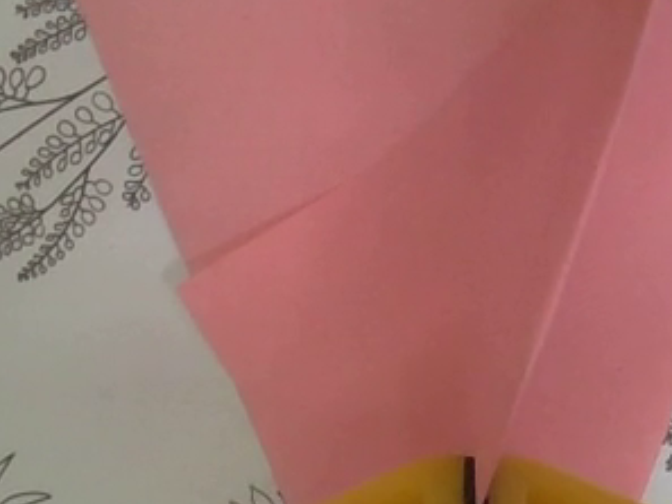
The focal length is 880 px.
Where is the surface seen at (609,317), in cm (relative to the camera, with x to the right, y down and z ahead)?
(3.6, 0.9, 11.5)

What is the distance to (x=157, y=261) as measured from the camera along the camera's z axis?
5.01 inches

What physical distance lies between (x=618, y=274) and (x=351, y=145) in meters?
0.040

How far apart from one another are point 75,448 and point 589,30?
91 mm

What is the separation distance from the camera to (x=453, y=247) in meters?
0.117

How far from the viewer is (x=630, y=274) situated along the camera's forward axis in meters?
0.115

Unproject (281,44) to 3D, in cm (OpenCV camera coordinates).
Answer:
(-0.7, -2.9, 12.2)

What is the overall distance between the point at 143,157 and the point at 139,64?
1.3 cm

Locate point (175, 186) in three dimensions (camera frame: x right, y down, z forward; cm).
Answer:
(-2.2, -0.9, 12.7)

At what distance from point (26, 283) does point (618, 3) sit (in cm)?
9.1

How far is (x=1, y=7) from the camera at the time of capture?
0.132 metres

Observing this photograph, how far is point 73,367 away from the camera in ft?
0.425

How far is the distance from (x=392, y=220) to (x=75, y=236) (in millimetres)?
45

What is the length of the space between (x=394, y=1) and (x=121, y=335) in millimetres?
59

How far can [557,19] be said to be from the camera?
114 mm

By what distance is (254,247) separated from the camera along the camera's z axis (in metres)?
0.125

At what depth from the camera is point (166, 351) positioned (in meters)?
0.127

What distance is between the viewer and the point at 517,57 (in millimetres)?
116
